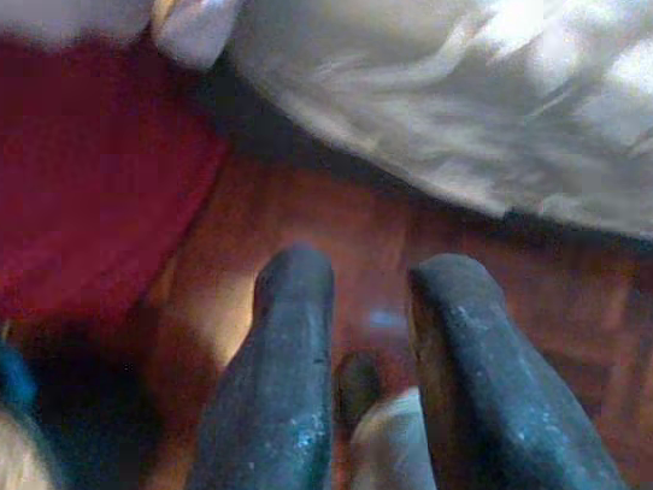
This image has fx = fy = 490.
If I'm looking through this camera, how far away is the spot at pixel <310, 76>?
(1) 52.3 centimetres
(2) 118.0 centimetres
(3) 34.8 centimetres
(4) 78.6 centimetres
3

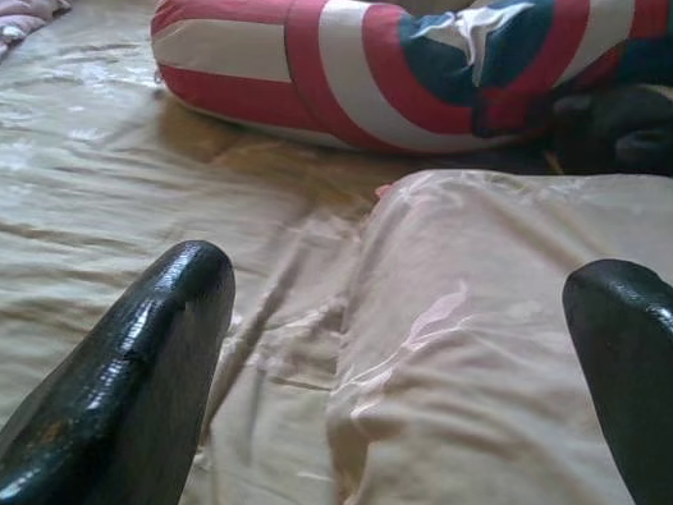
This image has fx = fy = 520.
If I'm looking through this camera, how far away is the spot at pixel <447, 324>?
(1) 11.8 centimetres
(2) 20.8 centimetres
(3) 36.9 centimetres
3

